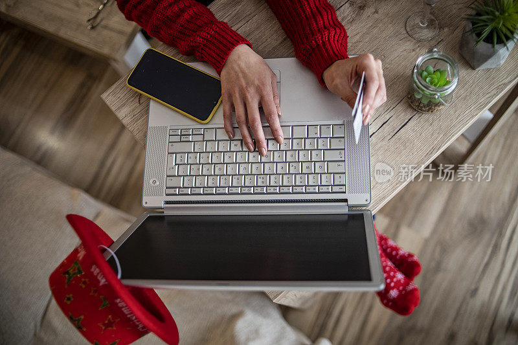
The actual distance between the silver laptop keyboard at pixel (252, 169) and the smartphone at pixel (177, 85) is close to 184 mm.
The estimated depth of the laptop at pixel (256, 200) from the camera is 658 mm.
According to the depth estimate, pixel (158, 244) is 607 mm from the camera.
